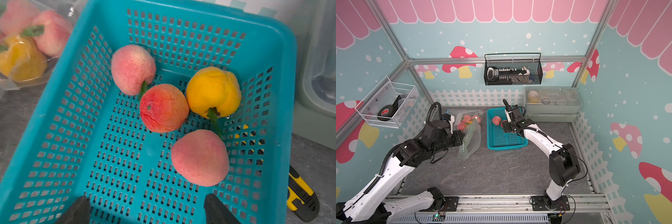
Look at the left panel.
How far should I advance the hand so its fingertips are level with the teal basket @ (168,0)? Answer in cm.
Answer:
Approximately 19.4 cm.
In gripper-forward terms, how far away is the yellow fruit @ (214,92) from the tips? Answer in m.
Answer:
Approximately 0.146 m.
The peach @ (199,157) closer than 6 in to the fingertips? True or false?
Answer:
True.
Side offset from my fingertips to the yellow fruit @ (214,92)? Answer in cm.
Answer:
Right by 8.9 cm.
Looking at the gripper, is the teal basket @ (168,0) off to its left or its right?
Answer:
Right.
